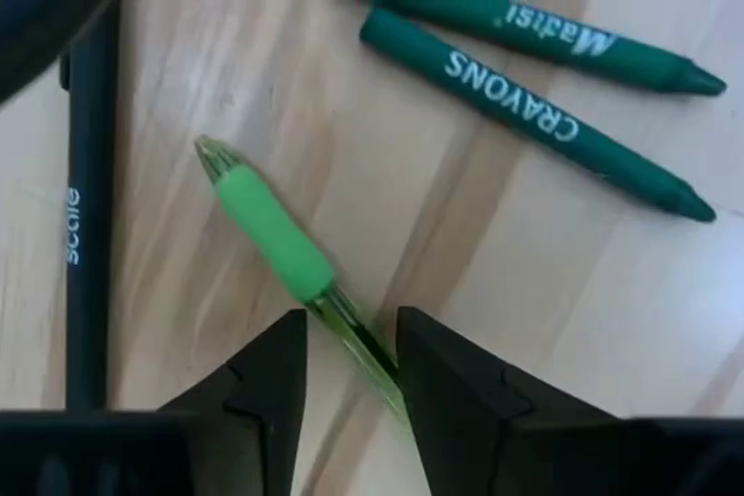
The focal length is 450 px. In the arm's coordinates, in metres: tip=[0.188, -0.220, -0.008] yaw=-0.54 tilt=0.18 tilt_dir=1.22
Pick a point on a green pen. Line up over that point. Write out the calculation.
Green pen: pixel (276, 240)
Spot straight below the gripper: (354, 330)
Offset right in the image ~ -0.017 m
Offset up in the image ~ 0.023 m
Image right, in the arm's axes = (cos(yaw), sin(yaw)) = (cos(-0.54), sin(-0.54)) = (0.858, -0.514)
Image up, in the arm's axes = (-sin(yaw), cos(yaw)) = (0.514, 0.858)
Move = offset right * image right + offset up * image up = -0.017 * (0.858, -0.514) + 0.023 * (0.514, 0.858) = (-0.003, 0.028) m
Target = tip + move = (0.188, -0.220) + (-0.003, 0.028) = (0.185, -0.192) m
Distance to move = sqrt((-0.003)**2 + 0.028**2) = 0.028 m
Lined up already (within 0.02 m)? 0.028 >= 0.02, so no
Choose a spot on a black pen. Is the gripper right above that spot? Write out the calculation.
Black pen: pixel (91, 234)
Spot straight below the gripper: (354, 330)
Offset right in the image ~ -0.064 m
Offset up in the image ~ 0.023 m
Image right, in the arm's axes = (cos(yaw), sin(yaw)) = (cos(-0.54), sin(-0.54)) = (0.858, -0.514)
Image up, in the arm's axes = (-sin(yaw), cos(yaw)) = (0.514, 0.858)
Move = offset right * image right + offset up * image up = -0.064 * (0.858, -0.514) + 0.023 * (0.514, 0.858) = (-0.043, 0.053) m
Target = tip + move = (0.188, -0.220) + (-0.043, 0.053) = (0.145, -0.167) m
Distance to move = sqrt((-0.043)**2 + 0.053**2) = 0.068 m
Lined up (within 0.02 m)? 0.068 >= 0.02, so no
